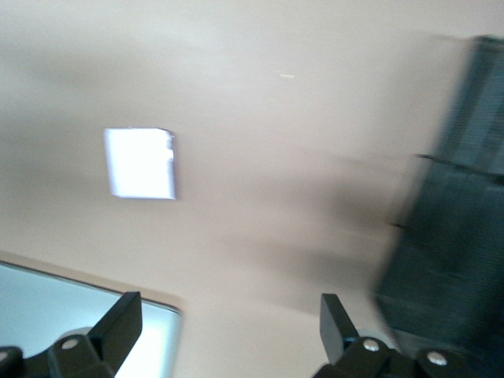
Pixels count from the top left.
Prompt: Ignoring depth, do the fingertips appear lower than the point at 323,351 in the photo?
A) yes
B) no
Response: B

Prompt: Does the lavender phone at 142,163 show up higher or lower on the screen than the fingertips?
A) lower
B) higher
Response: B

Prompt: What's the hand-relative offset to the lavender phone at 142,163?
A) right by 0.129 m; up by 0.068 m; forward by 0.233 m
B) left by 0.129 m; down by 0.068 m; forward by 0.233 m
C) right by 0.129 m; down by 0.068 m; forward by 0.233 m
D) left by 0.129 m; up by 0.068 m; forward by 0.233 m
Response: D

